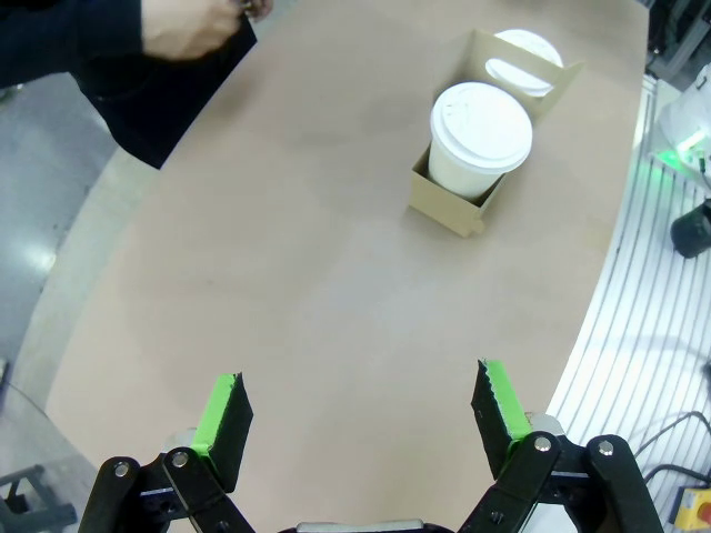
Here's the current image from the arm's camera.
Operator: The carrier at column 456, row 204 or the cup at column 481, row 133: which one is nearer the camera?
Robot: cup
Operator: what is the distance from camera to the point at column 39, row 215 minus the distance to the point at column 292, row 410
Use meters. Leave out the unit.
Robot: 1.210
Operator: Range to the point at column 669, row 446? Use meters. Leave out the unit.
Robot: 0.497
Operator: For this image, is the camera closer to the point at column 422, row 454 or not, when compared with the point at column 300, row 261?
Robot: yes
